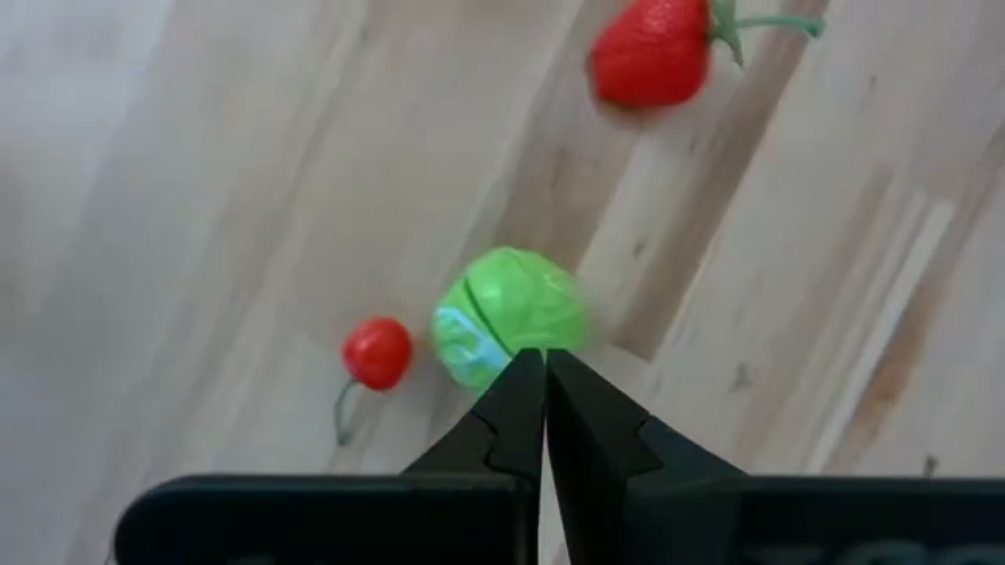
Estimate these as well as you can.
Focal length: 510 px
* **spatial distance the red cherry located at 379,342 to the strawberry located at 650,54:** 133 millimetres
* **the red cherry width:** 25 millimetres
